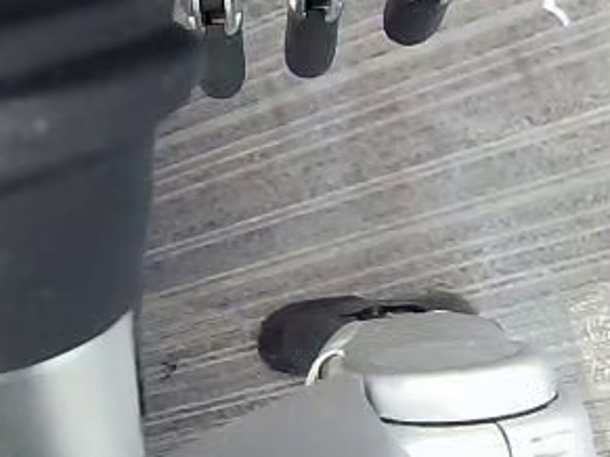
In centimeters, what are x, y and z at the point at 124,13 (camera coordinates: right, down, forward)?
(-1.3, -1.6, 4.5)

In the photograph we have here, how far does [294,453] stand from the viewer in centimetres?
20.3

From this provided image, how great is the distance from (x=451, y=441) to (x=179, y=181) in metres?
0.470

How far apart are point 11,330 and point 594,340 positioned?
2.110 ft

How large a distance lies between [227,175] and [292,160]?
0.227 feet

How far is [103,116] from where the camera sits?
0.045 m

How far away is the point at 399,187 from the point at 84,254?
0.608 m

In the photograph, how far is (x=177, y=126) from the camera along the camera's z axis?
67.5cm

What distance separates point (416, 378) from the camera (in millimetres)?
276

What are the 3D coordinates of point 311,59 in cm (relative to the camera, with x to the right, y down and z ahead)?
(0.2, -5.0, 19.2)

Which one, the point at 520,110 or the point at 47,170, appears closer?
the point at 47,170

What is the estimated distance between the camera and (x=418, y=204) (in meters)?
0.643

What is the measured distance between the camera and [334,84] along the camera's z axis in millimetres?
660

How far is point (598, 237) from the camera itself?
2.060ft

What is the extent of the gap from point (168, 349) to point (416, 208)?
0.287 metres

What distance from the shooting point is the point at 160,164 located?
67.4 centimetres

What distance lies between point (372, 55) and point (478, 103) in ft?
0.364

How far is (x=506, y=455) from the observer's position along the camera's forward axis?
262 mm

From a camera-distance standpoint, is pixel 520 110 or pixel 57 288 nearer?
pixel 57 288

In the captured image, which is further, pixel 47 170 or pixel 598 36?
pixel 598 36

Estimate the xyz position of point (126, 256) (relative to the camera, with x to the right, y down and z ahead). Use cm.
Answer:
(-1.5, 0.3, 5.3)
